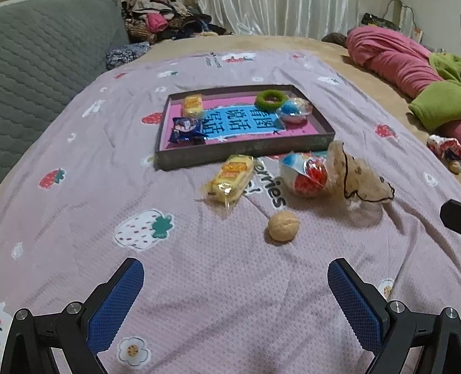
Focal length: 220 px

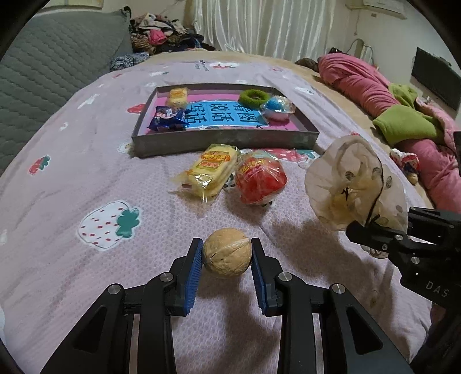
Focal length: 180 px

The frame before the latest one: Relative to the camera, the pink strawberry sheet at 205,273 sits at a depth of 8 inches.
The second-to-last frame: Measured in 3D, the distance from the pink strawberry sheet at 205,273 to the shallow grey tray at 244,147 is 8 inches.
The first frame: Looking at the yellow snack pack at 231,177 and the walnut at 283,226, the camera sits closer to the walnut.
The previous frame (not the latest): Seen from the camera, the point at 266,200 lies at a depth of 11 inches.
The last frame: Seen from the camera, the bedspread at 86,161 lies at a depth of 8 inches.
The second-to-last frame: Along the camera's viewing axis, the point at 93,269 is 8 inches out.
